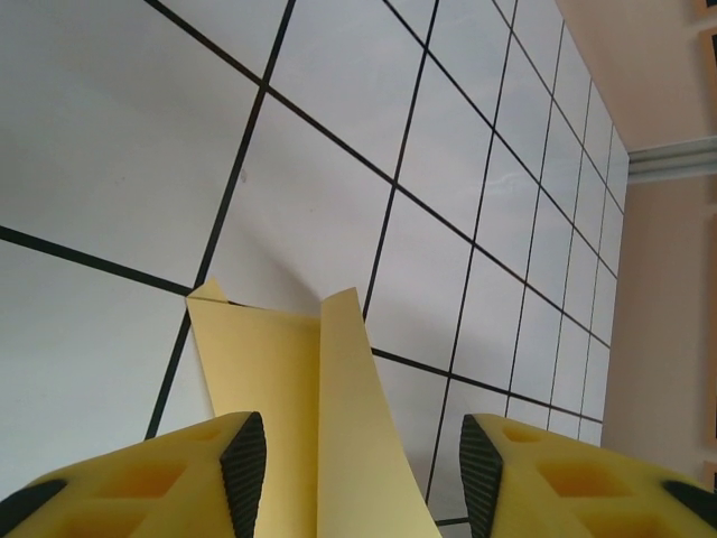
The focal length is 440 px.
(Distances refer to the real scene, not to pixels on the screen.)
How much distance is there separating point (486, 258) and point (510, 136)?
0.11 m

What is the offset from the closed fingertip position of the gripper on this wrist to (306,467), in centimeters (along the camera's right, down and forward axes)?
(-2.6, 6.3, 12.5)

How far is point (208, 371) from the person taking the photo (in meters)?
0.18

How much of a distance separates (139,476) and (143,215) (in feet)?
0.39

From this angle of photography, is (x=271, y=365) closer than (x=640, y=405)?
Yes

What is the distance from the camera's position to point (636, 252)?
685 millimetres

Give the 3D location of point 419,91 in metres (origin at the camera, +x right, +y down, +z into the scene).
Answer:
(0.041, -0.118, 0.289)

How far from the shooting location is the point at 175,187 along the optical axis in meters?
0.17

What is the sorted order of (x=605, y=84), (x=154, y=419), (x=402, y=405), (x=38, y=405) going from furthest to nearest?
(x=605, y=84), (x=402, y=405), (x=154, y=419), (x=38, y=405)

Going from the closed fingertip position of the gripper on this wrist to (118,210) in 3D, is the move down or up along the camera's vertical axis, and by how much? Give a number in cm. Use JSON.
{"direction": "up", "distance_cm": 5.6}

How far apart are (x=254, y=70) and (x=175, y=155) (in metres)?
0.06

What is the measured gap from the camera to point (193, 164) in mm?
179

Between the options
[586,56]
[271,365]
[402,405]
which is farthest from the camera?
[586,56]

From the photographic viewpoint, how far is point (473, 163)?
0.34m

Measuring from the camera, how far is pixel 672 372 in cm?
61.0

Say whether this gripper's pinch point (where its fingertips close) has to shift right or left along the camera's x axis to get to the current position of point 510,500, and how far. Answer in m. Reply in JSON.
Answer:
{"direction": "right", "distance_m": 0.022}

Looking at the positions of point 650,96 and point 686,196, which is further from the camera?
point 686,196

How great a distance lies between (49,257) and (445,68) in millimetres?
271

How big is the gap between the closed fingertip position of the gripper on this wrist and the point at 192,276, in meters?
0.11

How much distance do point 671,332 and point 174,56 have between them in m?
0.71

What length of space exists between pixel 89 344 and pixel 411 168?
0.670 feet

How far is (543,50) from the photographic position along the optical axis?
1.432 feet

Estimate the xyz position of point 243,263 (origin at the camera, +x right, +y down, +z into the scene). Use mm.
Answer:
(-50, -3, 196)

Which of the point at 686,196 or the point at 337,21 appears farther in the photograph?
the point at 686,196

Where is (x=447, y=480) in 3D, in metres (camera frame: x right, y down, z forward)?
(0.065, 0.149, 0.315)

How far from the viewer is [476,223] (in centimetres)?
34.2

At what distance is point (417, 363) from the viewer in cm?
28.8
